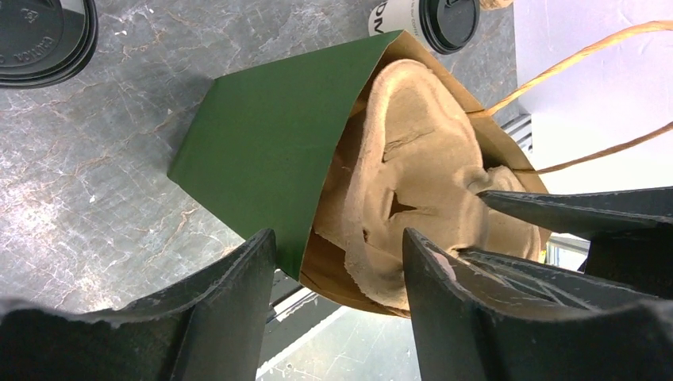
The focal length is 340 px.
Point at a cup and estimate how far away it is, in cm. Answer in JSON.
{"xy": [440, 20], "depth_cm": 36.2}
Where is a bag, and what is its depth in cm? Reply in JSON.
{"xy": [278, 107], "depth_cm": 20.4}
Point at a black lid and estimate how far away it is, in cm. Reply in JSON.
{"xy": [50, 27], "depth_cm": 18.7}
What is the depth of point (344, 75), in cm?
16.1
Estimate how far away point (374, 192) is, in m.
0.186
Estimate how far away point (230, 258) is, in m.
0.105
